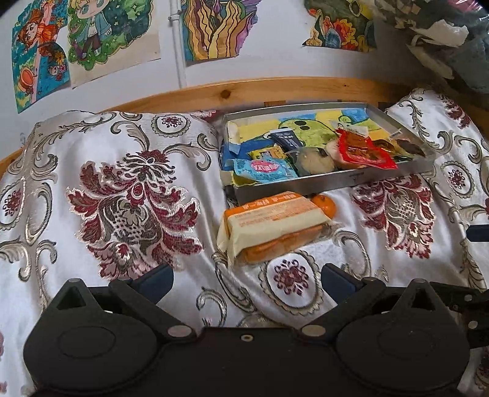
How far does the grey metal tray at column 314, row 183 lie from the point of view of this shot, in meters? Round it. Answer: 0.28 meters
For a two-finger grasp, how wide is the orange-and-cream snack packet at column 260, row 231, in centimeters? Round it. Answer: 7 centimeters
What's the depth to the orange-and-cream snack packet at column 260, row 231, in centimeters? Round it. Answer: 22 centimeters
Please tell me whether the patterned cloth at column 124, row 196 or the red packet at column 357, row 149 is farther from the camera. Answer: the red packet
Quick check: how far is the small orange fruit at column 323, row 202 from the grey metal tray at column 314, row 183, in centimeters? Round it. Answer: 3 centimeters
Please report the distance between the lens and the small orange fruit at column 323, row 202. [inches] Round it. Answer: 11 inches
